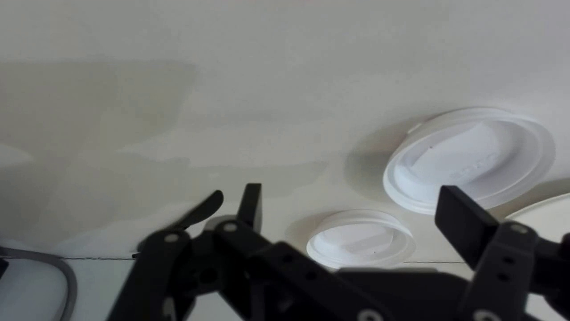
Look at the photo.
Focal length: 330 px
The Euclidean distance from the larger-looking lid seen at [467, 155] to the smaller-looking lid seen at [356, 242] measures 5 inches.
The 3D distance between the surface at [413, 294] and the surface at [48, 14] comes to 8 inches.
In the real scene, the surface at [74, 29] and the surface at [243, 243] are separated by 5 inches, point to point.
Of the pair the surface at [74, 29] and the larger-looking lid seen at [467, 155], the one farther out is the larger-looking lid seen at [467, 155].
Straight-line distance, the surface at [149, 126] to the surface at [437, 308]: 7 inches.
The smaller-looking lid seen at [356, 242] is at a depth of 12 inches.
The distance between the lens and the surface at [437, 308] is 3 inches.
Along the camera's viewing axis, the surface at [149, 126] is 8 inches out.
